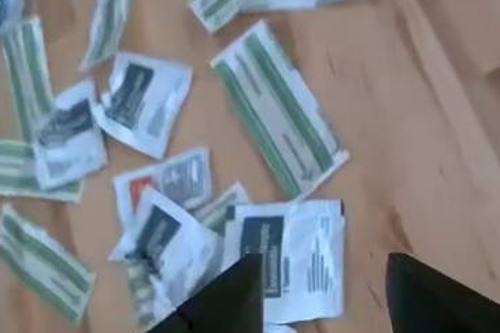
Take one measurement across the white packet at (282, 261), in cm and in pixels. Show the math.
Physical size ≈ 5.2 cm
Endpoints: (282, 203), (282, 324)
Size in pixels = 324 - 203 = 121 px
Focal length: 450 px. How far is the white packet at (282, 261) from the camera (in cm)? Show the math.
Depth = focal length × physical size / size in pixels = 450 × 5.2 / 121 = 19.3 cm
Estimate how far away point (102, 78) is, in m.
0.258
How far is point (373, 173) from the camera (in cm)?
19.0
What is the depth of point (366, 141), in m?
0.194
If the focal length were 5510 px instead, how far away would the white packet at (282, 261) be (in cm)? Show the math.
Depth = focal length × physical size / size in pixels = 5510 × 5.2 / 121 = 236.8 cm
